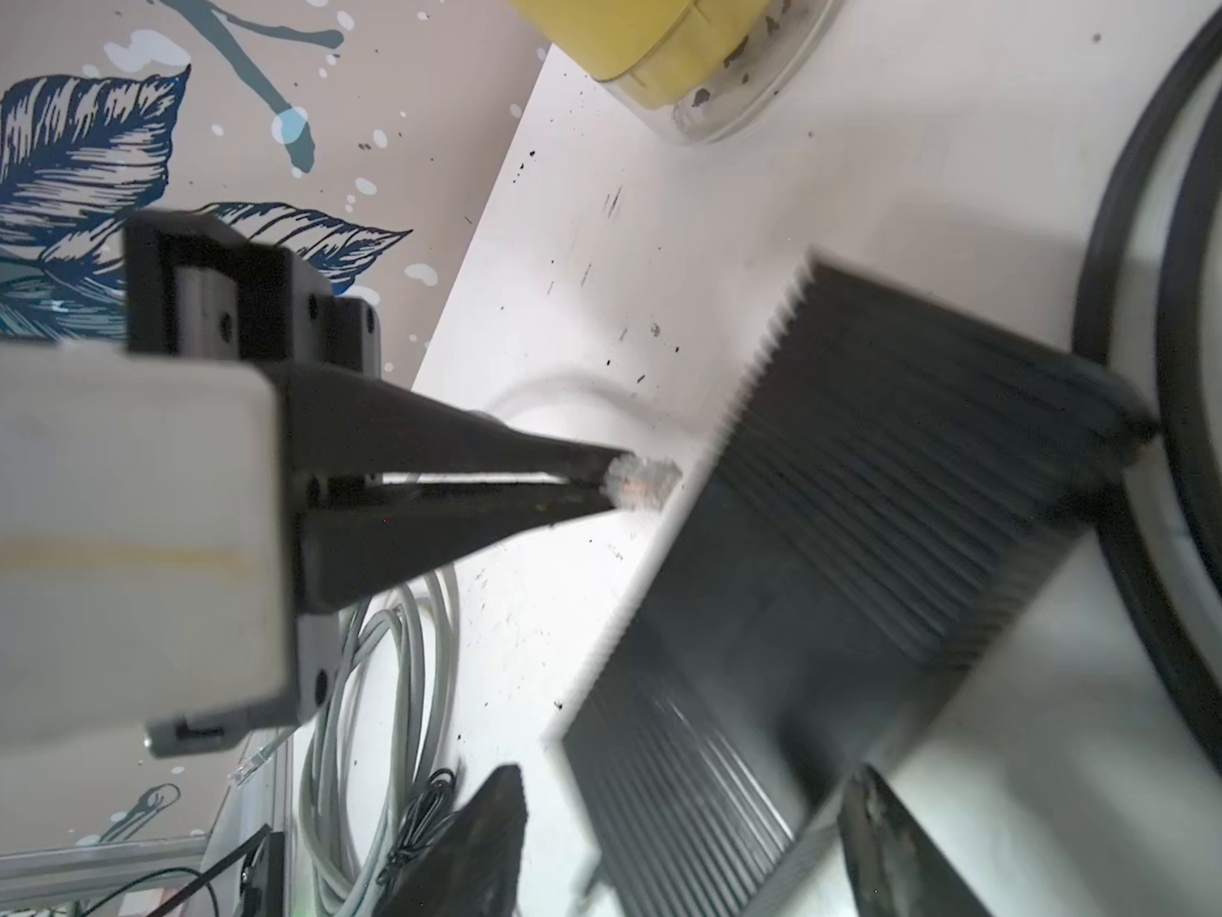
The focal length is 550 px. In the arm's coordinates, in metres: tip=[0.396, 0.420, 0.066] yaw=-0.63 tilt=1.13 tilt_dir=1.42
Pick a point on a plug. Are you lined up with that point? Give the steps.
Plug: at (647, 482)
Spot straight below the gripper: (762, 789)
Offset right in the picture ≈ -0.019 m
Offset up in the picture ≈ 0.064 m
Picture right, in the arm's axes = (cos(yaw), sin(yaw)) = (cos(-0.63), sin(-0.63)) = (0.808, -0.589)
Picture up, in the arm's axes = (-sin(yaw), cos(yaw)) = (0.589, 0.808)
Move = offset right × picture right + offset up × picture up = -0.019 × (0.808, -0.589) + 0.064 × (0.589, 0.808) = (0.022, 0.063) m
Goal = tip + move = (0.396, 0.420) + (0.022, 0.063) = (0.418, 0.483) m
Distance to move = √(0.022² + 0.063²) = 0.067 m
Lined up (within 0.02 m)? 0.067 ≥ 0.02, so no
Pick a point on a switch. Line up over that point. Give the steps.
Switch: at (860, 572)
Spot straight below the gripper: (762, 789)
Offset right in the picture ≈ 0.029 m
Offset up in the picture ≈ 0.033 m
Picture right, in the arm's axes = (cos(yaw), sin(yaw)) = (cos(-0.63), sin(-0.63)) = (0.808, -0.589)
Picture up, in the arm's axes = (-sin(yaw), cos(yaw)) = (0.589, 0.808)
Move = offset right × picture right + offset up × picture up = 0.029 × (0.808, -0.589) + 0.033 × (0.589, 0.808) = (0.043, 0.010) m
Goal = tip + move = (0.396, 0.420) + (0.043, 0.010) = (0.439, 0.430) m
Distance to move = √(0.043² + 0.010²) = 0.044 m
Already lined up (within 0.02 m)? 0.044 ≥ 0.02, so no
